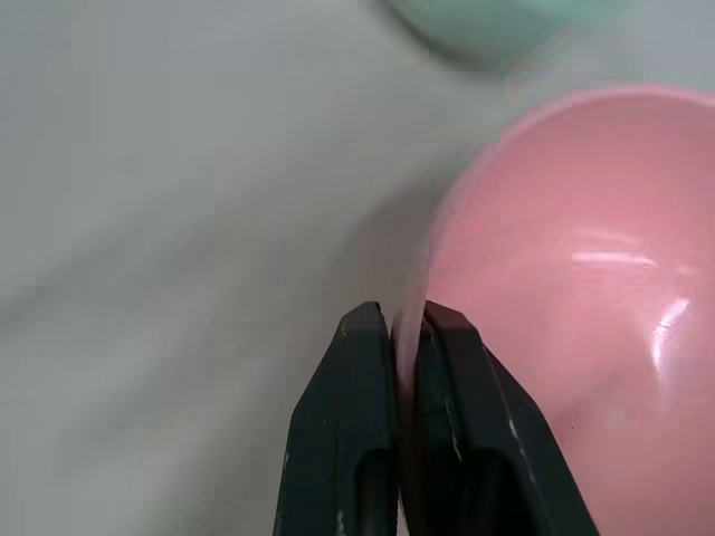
**Question:** please estimate depth for the spot at (146, 421)
A) 126 mm
B) 189 mm
**Answer:** A

**Question:** Compute the norm of the vector from the spot at (146, 421) to the spot at (85, 273).
A) 50 mm
B) 136 mm
C) 82 mm
D) 225 mm
**Answer:** A

**Question:** How far is the spot at (692, 335) from me, looking through this camera?
A) 227 mm
B) 137 mm
C) 83 mm
**Answer:** B

**Question:** How far would I have to move to get from the spot at (635, 270) to the spot at (638, 276) in a straight line?
**Answer:** 2 mm

**Question:** the depth at the spot at (85, 273)?
A) 614 mm
B) 64 mm
C) 288 mm
D) 135 mm
**Answer:** D

